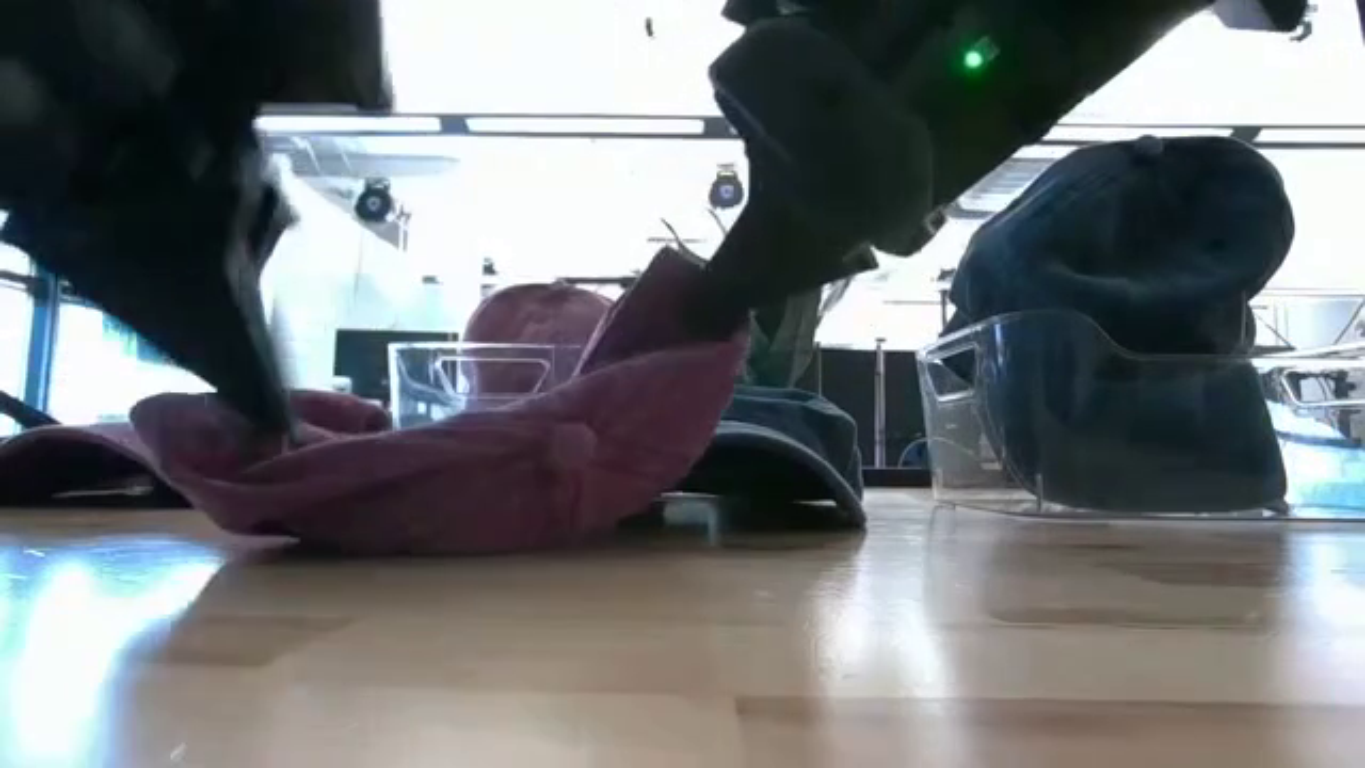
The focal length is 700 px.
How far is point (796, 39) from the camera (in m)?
0.235
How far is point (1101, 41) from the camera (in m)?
0.203
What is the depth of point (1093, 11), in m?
0.198
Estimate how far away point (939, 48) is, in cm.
21.5
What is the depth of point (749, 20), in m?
0.240
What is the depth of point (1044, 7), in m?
0.203
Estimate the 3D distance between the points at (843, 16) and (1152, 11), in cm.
8.7
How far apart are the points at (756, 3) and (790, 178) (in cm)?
10.0
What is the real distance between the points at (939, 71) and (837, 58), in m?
0.033
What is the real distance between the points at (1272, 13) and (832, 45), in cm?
12.5
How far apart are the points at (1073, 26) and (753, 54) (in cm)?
10.0
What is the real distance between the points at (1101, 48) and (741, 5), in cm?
11.4
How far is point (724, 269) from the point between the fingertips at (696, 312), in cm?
3.0
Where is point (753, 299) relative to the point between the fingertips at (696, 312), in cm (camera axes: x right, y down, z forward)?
2.2, -0.2, -2.8
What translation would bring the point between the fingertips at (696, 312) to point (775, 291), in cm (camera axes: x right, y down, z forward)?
2.9, -0.4, -3.5
